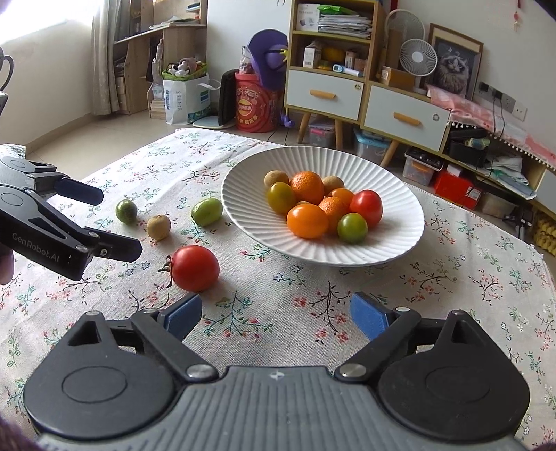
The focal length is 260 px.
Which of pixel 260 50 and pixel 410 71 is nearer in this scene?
pixel 410 71

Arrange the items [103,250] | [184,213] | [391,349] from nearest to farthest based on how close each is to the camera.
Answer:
[391,349]
[103,250]
[184,213]

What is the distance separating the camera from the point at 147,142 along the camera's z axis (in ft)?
4.234

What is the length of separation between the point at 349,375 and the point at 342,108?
3.857 ft

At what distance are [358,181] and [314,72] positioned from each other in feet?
3.096

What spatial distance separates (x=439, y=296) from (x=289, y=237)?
0.157 metres

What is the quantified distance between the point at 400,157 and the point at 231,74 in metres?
0.976

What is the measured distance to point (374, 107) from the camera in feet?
3.115

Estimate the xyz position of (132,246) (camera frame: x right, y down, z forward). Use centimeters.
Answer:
(-10.2, 0.8, 16.4)

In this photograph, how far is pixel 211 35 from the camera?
1.318m

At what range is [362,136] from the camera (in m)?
1.114

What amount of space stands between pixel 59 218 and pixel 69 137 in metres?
2.192

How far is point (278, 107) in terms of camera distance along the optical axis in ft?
4.340

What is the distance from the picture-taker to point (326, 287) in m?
0.218

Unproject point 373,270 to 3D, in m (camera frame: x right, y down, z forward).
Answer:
(0.094, 0.033, 0.235)

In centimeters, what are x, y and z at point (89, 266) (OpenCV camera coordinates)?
(-18.8, 3.2, 21.2)

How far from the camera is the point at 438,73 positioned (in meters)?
0.869

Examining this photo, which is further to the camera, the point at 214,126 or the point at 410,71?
the point at 214,126

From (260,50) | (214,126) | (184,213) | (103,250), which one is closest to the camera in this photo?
(103,250)

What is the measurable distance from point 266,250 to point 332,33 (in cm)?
108.3

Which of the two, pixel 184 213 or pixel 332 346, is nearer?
pixel 332 346

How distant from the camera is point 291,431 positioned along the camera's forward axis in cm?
3.8

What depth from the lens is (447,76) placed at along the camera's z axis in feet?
2.804
